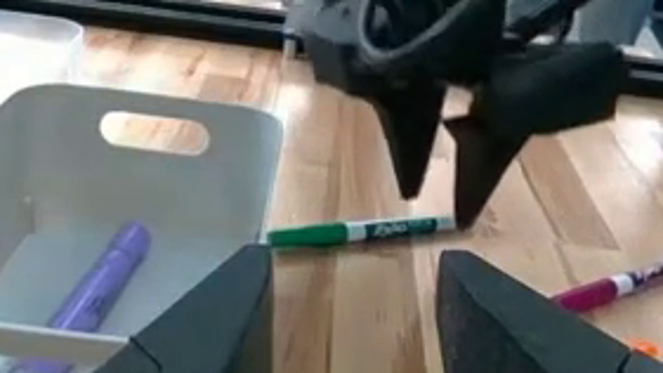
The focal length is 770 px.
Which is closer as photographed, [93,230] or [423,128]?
[93,230]

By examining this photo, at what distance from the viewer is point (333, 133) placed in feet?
1.910

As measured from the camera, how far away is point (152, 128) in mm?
470

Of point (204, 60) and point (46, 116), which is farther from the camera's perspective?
point (204, 60)

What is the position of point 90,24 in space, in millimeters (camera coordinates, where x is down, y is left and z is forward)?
(-160, 239, 743)

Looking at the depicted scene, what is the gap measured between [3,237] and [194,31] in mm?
420

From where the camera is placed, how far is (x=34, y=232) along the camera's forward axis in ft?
1.311

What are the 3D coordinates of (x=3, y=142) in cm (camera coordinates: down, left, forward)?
(-2.1, 15.6, 35.6)

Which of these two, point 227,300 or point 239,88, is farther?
point 239,88

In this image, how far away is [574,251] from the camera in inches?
18.60

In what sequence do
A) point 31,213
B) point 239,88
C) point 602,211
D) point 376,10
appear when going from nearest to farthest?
point 376,10 → point 31,213 → point 602,211 → point 239,88

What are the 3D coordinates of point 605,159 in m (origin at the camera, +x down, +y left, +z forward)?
(-0.022, -0.213, 0.606)

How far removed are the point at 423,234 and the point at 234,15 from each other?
41.2cm

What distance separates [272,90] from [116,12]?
0.208 m

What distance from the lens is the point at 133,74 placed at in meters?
0.644

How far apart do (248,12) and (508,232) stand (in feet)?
1.378

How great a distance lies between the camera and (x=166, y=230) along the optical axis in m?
0.416

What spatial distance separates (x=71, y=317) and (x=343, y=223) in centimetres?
17.0

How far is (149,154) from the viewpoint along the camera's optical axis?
15.88 inches

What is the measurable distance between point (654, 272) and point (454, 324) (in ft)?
1.271

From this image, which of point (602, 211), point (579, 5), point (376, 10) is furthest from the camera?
point (579, 5)

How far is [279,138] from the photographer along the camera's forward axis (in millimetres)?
377

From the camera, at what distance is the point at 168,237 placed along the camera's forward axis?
16.39 inches
